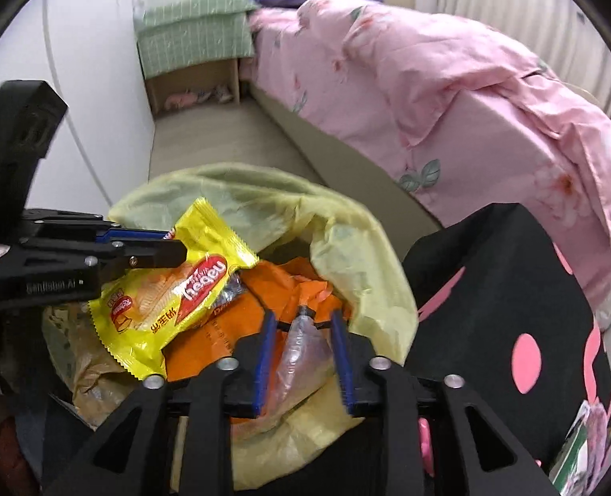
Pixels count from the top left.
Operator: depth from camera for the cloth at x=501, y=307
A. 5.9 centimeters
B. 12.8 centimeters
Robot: B
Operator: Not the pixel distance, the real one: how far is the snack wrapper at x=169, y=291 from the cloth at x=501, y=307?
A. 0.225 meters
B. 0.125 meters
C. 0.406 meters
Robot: A
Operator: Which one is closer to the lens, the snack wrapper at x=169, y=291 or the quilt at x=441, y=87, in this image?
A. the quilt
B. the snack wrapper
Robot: B
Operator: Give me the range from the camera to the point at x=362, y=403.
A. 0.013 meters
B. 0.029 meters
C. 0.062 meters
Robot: C
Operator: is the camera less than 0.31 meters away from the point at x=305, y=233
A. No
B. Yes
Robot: B
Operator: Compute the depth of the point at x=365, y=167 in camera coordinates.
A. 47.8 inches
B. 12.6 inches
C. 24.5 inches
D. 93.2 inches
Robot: C
